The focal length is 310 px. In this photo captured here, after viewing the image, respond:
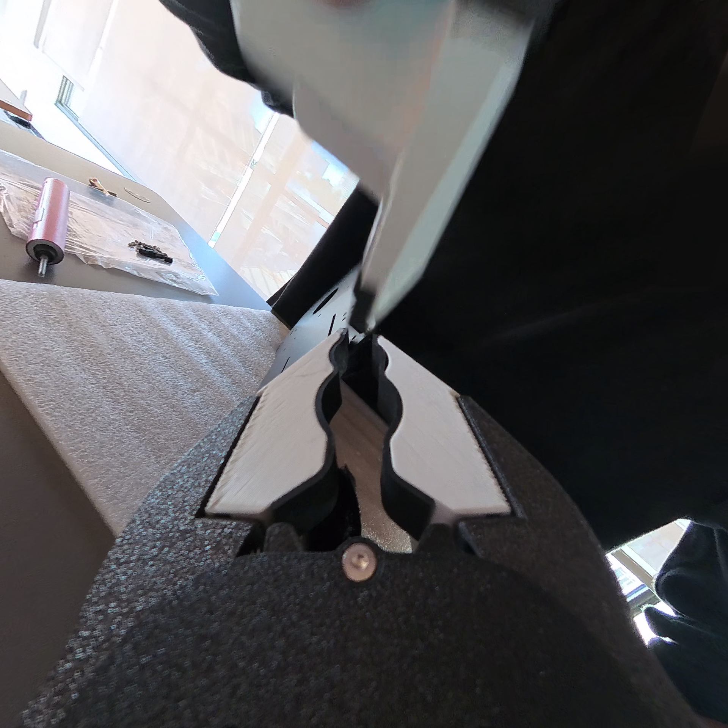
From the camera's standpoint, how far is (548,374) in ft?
0.839

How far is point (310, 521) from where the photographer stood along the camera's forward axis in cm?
7.4

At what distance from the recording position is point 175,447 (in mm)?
176

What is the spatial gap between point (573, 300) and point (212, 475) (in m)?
0.273

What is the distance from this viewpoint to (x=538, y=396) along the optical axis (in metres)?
0.263

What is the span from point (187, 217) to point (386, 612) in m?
3.190

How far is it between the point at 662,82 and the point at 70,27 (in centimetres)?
521.5

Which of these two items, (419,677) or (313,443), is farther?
(313,443)

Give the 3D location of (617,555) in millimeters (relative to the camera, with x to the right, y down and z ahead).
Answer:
(1533, 1161, 1850)

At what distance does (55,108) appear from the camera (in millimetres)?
3346

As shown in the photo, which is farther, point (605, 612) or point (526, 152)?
point (526, 152)

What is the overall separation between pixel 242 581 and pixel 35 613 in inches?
4.42

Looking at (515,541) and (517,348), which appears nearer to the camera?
(515,541)

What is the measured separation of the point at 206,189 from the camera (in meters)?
2.484

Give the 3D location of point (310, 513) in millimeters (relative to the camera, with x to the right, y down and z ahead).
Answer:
(-12, 35, 71)

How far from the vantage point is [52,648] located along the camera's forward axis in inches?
3.81

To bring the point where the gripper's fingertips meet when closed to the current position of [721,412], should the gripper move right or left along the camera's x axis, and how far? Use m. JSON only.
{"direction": "right", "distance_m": 0.239}

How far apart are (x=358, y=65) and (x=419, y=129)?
0.021 m

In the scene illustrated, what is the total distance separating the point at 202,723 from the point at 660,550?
8.477ft

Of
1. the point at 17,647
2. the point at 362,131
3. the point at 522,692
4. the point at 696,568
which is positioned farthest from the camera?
the point at 696,568

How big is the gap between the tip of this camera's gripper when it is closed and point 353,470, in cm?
14.9

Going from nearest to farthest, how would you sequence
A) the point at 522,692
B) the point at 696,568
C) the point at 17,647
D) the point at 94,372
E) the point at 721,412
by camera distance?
the point at 522,692 < the point at 17,647 < the point at 94,372 < the point at 721,412 < the point at 696,568

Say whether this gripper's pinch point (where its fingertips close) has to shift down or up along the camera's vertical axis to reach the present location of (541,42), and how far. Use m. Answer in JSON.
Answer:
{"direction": "up", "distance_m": 0.216}

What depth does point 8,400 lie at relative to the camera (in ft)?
0.473

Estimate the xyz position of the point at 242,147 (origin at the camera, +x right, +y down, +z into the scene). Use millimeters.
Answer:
(-936, -1660, 2344)

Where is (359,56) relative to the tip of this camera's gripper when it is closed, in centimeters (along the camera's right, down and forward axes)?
(-0.1, -5.1, -8.7)

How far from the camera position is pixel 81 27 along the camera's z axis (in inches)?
116.00
